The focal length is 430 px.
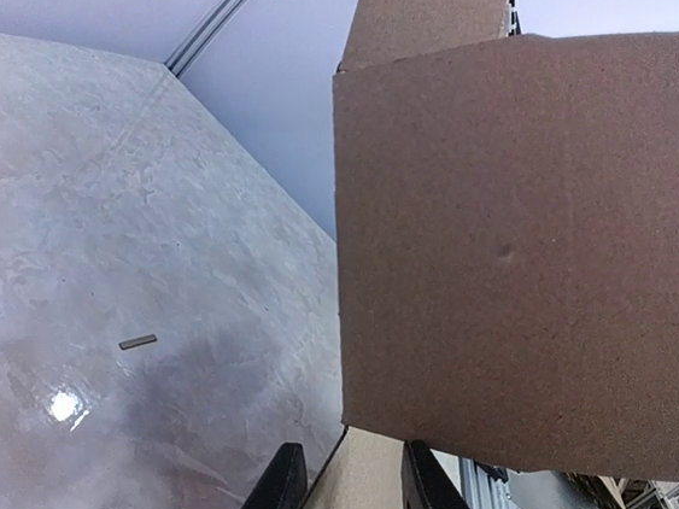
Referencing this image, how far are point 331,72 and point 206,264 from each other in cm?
45.6

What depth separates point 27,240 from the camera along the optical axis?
8.60 inches

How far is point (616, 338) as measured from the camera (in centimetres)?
7.0

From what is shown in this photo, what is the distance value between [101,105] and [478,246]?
0.452m

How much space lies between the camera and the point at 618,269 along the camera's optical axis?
0.230 feet

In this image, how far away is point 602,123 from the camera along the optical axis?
0.231 feet

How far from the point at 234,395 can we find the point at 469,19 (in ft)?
0.865

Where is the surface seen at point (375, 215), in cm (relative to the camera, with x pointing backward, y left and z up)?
(-9.8, -0.8, 0.9)

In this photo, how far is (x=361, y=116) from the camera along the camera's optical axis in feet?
0.327

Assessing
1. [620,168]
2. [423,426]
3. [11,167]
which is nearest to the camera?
[620,168]

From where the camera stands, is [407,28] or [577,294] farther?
[407,28]

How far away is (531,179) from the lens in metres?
0.080

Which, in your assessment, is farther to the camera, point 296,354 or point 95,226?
point 296,354

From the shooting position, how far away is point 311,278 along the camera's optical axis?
1.683ft

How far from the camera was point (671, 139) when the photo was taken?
6.3 centimetres

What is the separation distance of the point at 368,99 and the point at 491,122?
0.101 ft

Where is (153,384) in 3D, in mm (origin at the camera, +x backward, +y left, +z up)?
(-231, 111, -78)

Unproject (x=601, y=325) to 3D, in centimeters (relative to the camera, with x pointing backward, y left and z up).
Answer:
(-7.2, -5.1, -1.4)

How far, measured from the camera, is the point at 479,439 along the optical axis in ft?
0.281

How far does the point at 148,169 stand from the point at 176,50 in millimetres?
414

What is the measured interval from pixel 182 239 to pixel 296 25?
49.2 centimetres

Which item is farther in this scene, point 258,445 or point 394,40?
point 258,445

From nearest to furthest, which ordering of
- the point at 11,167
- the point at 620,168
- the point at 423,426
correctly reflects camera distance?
1. the point at 620,168
2. the point at 423,426
3. the point at 11,167
